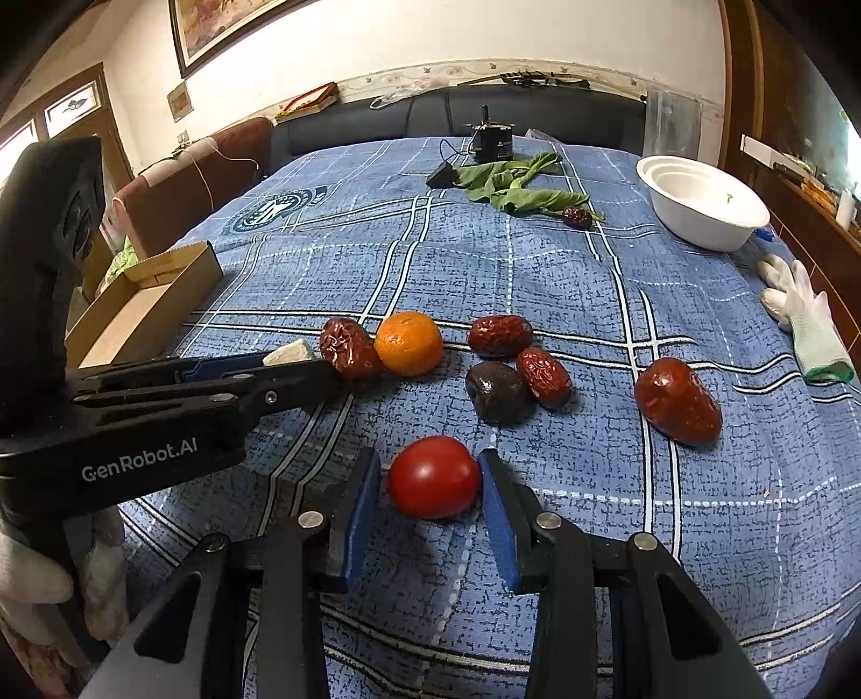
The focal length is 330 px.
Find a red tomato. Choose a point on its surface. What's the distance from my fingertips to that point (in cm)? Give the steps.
Where the fingertips would meet: pixel (428, 462), depth: about 12.9 cm
Red tomato: pixel (433, 477), depth: about 10.1 cm
Ahead = object depth - fingertip depth = 10.1 - 12.9 = -2.8 cm
Right of the fingertips: about 0.2 cm
Down from the fingertips: about -0.3 cm
Distance = sqrt(ahead^2 + right^2 + down^2) = sqrt((-2.8)^2 + 0.2^2 + (-0.3)^2) = 2.8 cm
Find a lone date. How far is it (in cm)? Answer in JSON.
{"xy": [577, 216], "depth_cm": 23.2}
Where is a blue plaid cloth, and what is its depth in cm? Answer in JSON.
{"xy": [485, 269], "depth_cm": 20.3}
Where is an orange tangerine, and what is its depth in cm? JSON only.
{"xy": [408, 343], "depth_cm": 14.6}
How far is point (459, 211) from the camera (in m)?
0.244
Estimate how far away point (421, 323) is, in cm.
15.1
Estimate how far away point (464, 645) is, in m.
0.078
